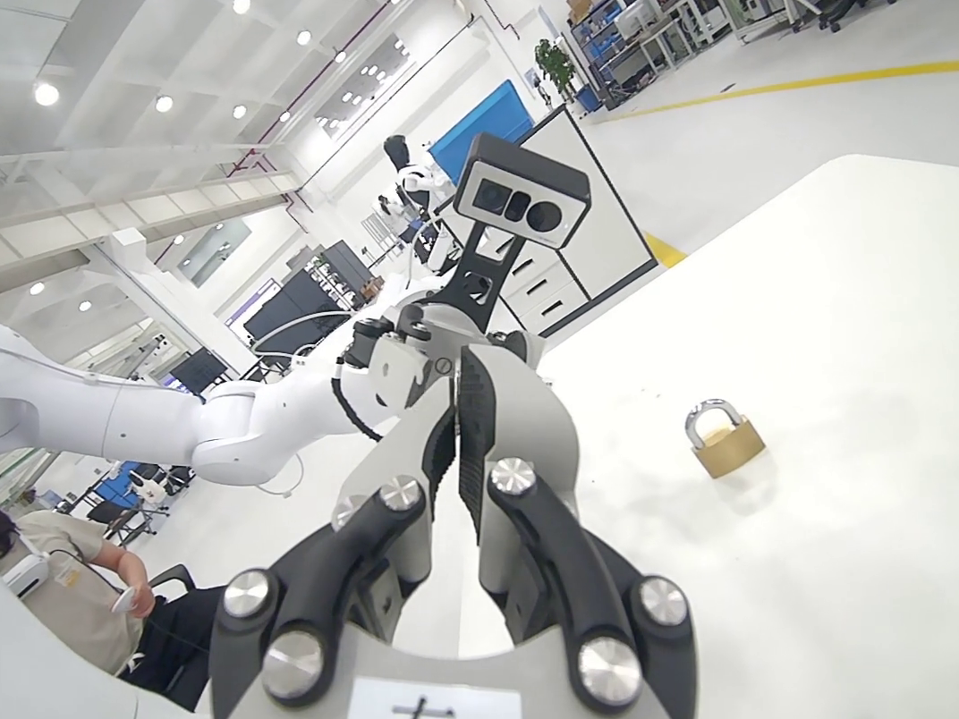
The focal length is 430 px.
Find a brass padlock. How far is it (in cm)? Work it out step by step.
Location: (727, 447)
Edge pixels: (694, 453), (744, 418)
Size in the image = sqrt((744 - 694)^2 + (453 - 418)^2) = 61 px
Real size ≈ 4.2 cm
Depth = focal length * real size / size in the image = 430 * 4.2 / 61 = 29.6 cm
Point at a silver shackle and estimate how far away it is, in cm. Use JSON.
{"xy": [707, 405], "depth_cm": 29.8}
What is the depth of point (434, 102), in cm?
607.8
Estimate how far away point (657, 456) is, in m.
0.371
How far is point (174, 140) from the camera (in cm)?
496.9
